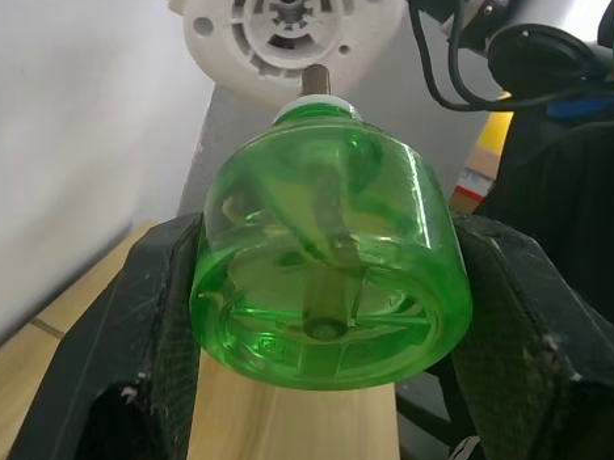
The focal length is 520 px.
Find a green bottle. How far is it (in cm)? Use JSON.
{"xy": [332, 279], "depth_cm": 7.1}
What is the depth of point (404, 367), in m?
0.080
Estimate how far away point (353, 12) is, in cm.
14.4
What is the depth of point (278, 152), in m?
0.083
